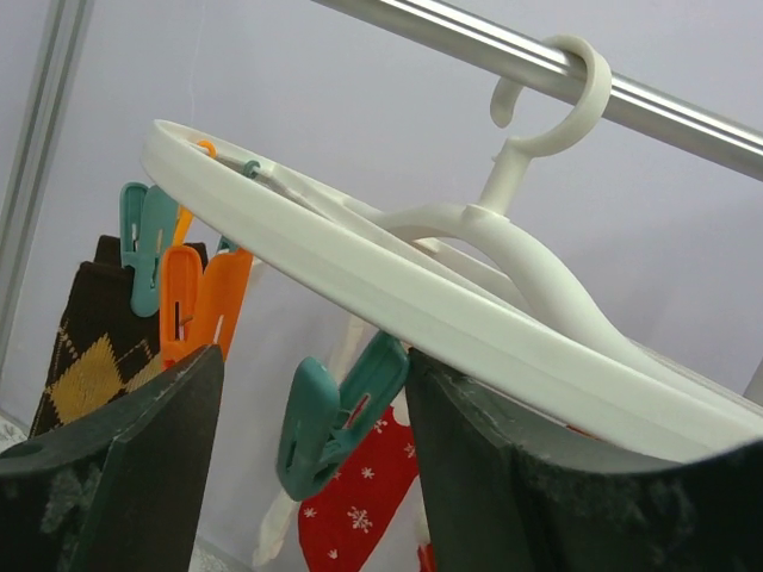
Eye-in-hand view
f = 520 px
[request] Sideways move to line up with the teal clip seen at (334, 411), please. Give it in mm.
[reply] Right by 6 mm.
